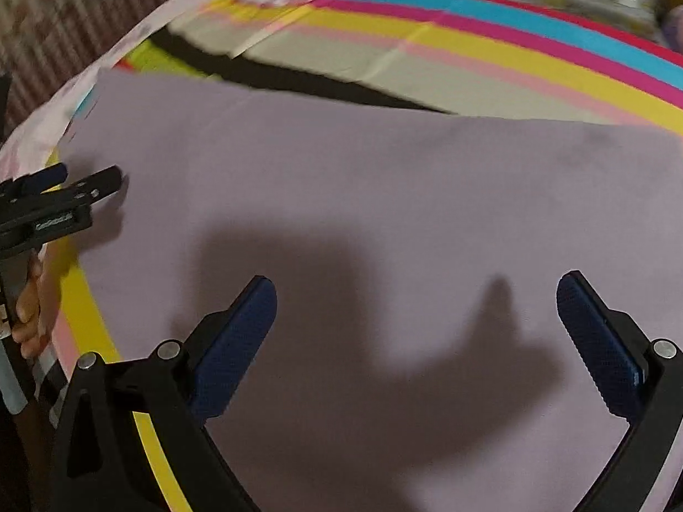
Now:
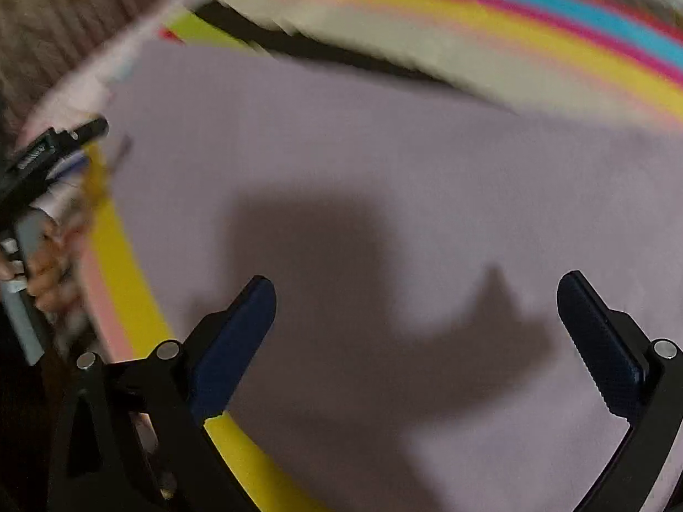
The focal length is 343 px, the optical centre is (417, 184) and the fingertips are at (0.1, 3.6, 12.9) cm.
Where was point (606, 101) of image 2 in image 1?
[567, 107]
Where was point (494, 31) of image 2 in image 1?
[448, 48]
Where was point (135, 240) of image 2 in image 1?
[100, 278]
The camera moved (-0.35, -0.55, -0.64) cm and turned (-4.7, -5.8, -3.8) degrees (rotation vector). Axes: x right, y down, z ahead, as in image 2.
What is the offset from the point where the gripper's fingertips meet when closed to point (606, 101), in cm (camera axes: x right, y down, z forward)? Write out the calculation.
Match in image 1: (567, 107)
Lens distortion: too large to triangulate
Depth by eye: about 23.5 cm
Right of the camera: about 14.8 cm
Down from the camera: about -6.6 cm
Offset = (right, down, depth) - fingertips = (14.8, -6.6, 23.5) - (0.1, 3.6, 12.9) = (14.7, -10.2, 10.6) cm
Between the fingers? no
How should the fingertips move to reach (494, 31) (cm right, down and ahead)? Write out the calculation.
Match in image 1: (448, 48)
Lens distortion: too large to triangulate
Depth by eye: about 29.6 cm
Right of the camera: about 7.2 cm
Down from the camera: about -14.5 cm
Offset = (right, down, depth) - fingertips = (7.2, -14.5, 29.6) - (0.1, 3.6, 12.9) = (7.1, -18.1, 16.7) cm
Between the fingers? no
